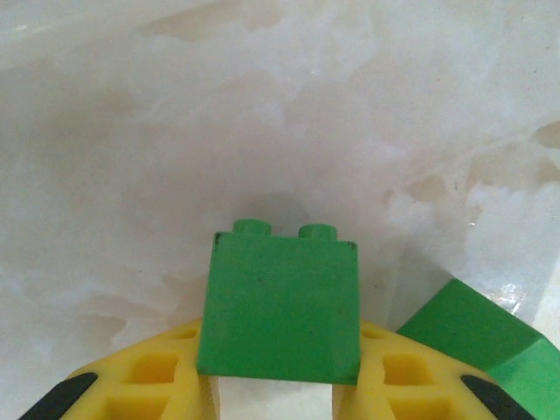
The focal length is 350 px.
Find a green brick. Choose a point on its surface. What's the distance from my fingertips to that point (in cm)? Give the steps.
Where the fingertips would meet: at (277, 338), depth ≈ 9.4 cm
Green brick: at (281, 319), depth ≈ 6.8 cm
Forward = object depth − fingertip depth = 6.8 − 9.4 = -2.6 cm
Right of the fingertips ≈ 0.1 cm
Down from the fingertips ≈ -1.3 cm
Straight-line distance = √(forward² + right² + down²) = √((-2.6)² + 0.1² + (-1.3)²) = 2.9 cm
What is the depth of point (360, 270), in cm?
9.5
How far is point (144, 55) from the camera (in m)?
0.085
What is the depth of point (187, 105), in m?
0.087
